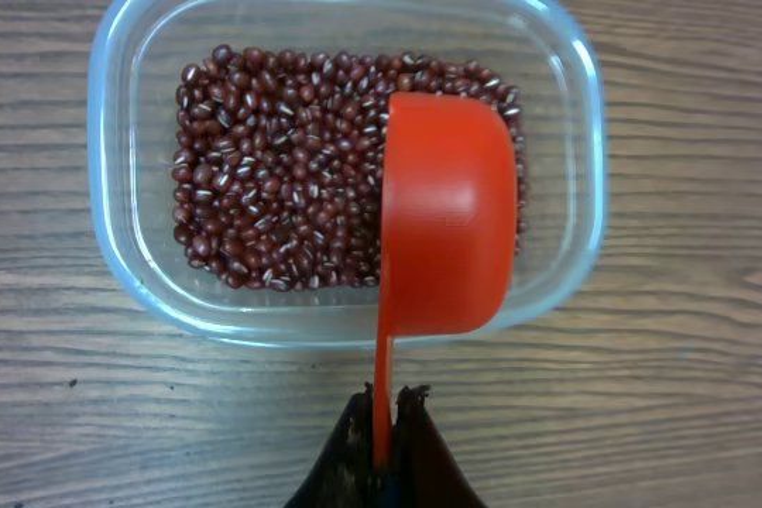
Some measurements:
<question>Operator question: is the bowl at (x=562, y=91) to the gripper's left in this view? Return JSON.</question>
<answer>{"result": false}</answer>
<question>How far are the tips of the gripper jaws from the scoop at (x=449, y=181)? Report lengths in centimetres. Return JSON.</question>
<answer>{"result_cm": 5}</answer>
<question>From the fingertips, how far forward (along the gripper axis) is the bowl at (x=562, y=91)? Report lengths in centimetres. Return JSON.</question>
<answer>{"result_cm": 10}</answer>
